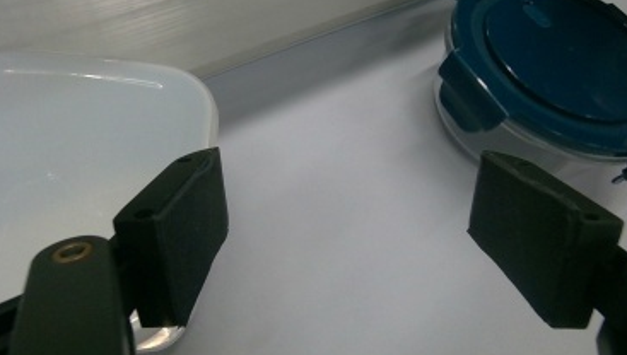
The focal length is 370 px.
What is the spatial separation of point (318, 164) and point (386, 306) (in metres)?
0.095

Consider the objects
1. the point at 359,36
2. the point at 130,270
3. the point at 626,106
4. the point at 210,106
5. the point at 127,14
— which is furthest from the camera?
the point at 359,36

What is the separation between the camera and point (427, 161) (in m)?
0.253

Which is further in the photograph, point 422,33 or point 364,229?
point 422,33

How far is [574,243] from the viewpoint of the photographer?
0.242 ft

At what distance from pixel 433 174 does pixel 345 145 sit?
2.44 inches

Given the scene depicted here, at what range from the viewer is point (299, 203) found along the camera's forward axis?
0.222 m

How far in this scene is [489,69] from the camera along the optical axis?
210mm

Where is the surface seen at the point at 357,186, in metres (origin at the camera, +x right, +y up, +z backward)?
(0.028, -0.006, -0.234)

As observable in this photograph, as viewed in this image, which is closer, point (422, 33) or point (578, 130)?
point (578, 130)

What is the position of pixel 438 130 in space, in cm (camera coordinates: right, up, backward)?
(9.1, 3.4, -26.9)

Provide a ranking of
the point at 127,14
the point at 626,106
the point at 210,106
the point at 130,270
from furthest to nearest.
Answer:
the point at 127,14, the point at 626,106, the point at 210,106, the point at 130,270

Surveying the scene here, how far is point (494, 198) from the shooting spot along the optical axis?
99 millimetres

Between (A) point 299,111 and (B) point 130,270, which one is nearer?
(B) point 130,270

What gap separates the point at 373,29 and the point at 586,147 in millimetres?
189

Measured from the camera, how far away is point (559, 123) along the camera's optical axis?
0.646ft

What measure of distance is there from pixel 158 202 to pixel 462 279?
188mm

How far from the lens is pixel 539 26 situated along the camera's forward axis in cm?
23.7

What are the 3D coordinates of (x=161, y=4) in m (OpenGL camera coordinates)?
(-0.108, 0.124, -0.268)

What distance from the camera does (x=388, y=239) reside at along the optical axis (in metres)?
0.219

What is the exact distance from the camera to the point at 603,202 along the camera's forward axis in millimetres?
260

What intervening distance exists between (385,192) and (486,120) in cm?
7.2

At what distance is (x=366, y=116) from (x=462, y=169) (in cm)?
7.6
